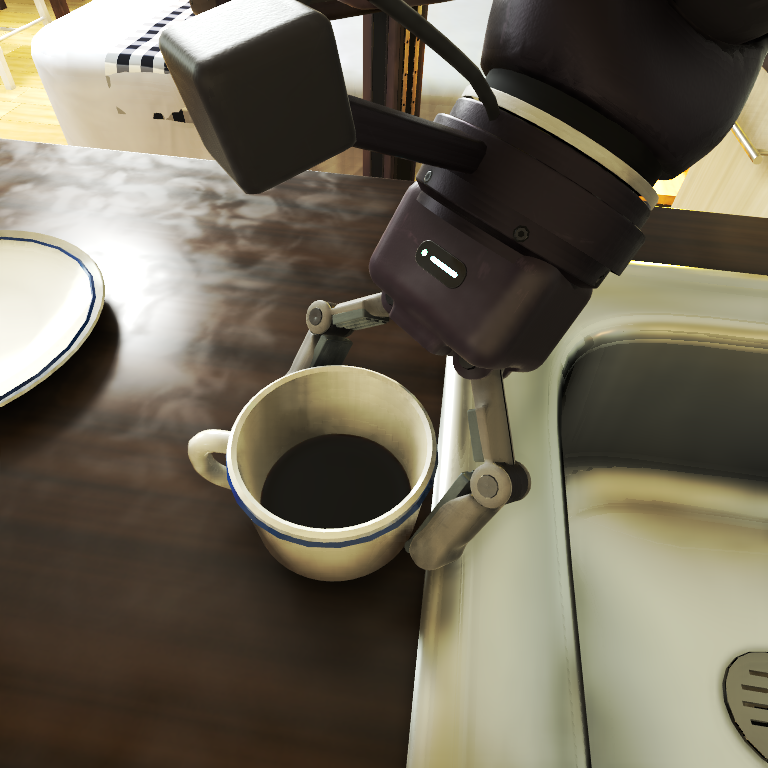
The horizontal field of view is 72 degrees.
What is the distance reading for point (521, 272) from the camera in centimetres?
13.6

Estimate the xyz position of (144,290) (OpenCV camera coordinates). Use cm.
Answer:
(-14.0, -5.5, 31.0)

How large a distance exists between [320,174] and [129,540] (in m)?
0.302

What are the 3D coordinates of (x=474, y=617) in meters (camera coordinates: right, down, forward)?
(0.033, 0.085, 0.192)

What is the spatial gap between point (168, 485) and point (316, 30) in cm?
19.2

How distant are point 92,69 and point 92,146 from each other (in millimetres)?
250

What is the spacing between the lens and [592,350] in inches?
11.96

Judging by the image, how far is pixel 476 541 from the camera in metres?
0.212

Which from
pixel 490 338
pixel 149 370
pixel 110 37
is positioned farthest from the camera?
pixel 110 37

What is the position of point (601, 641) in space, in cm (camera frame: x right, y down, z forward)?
(13.6, 16.1, 33.1)

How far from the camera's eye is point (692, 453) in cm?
37.9

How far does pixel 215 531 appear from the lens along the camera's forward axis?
8.39 inches

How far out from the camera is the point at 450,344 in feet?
0.497

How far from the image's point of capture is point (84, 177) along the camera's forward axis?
1.288ft

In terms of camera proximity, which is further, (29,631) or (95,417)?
(95,417)

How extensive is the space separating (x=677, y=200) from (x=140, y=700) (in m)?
1.093

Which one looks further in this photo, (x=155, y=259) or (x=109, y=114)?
(x=109, y=114)

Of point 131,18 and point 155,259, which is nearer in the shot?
point 155,259

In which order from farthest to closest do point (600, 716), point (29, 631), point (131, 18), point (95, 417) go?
1. point (131, 18)
2. point (600, 716)
3. point (95, 417)
4. point (29, 631)

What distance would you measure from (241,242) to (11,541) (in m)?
0.213

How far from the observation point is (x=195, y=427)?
0.246 metres

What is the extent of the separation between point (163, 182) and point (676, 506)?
449 mm

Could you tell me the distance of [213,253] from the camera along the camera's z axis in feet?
1.102
